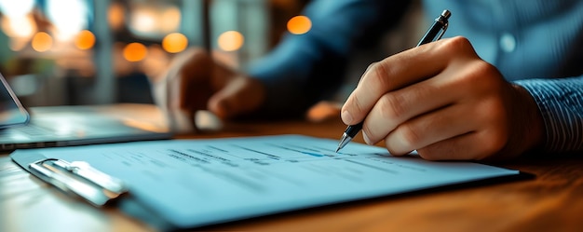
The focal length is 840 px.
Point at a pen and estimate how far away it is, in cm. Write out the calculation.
Location: (426, 39)
Endpoints: (336, 151), (450, 13)
Size in pixels = √((450 − 336)² + (151 − 13)²) = 179 px
Actual size ≈ 12.3 cm
Distance from the camera = focal length × actual size / size in pixels = 840 × 12.3 / 179 = 57.7 cm
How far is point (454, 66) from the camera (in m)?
0.542
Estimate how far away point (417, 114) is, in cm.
53.2
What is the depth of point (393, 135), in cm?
54.5
